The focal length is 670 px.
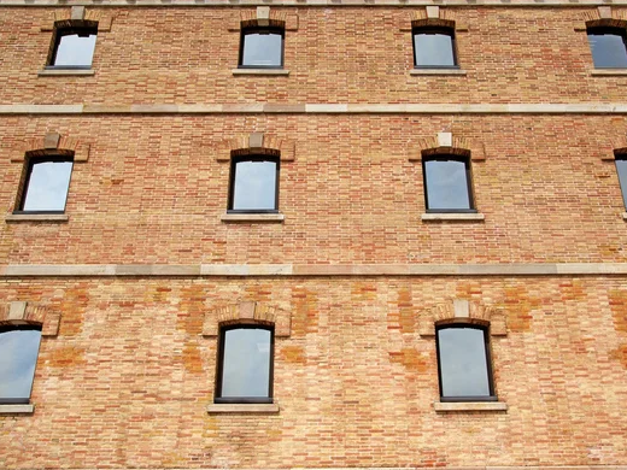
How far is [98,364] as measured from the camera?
11.6 metres

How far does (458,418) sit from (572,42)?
29.5 feet

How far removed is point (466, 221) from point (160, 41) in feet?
25.7

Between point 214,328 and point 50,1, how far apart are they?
8.99 meters

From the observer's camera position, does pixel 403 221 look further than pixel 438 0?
No

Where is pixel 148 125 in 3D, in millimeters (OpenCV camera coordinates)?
(-3405, -2260, 13939)

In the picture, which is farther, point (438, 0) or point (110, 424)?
point (438, 0)

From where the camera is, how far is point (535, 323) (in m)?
11.8

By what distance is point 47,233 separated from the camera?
1276 centimetres

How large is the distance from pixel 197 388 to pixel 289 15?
28.6 feet

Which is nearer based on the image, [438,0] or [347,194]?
[347,194]

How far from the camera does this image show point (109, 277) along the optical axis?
12.4m

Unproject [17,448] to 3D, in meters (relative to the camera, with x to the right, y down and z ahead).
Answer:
(-4.81, 3.48, 11.01)

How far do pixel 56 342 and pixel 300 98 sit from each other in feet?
22.4

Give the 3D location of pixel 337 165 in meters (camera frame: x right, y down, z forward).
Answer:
(0.47, -1.39, 13.43)

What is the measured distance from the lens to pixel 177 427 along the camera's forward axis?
11115 millimetres

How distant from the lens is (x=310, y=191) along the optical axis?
13.2 m

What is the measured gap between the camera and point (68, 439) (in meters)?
11.1

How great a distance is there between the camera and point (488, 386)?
37.8ft

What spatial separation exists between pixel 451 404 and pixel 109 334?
605 centimetres

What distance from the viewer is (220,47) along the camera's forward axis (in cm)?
1494
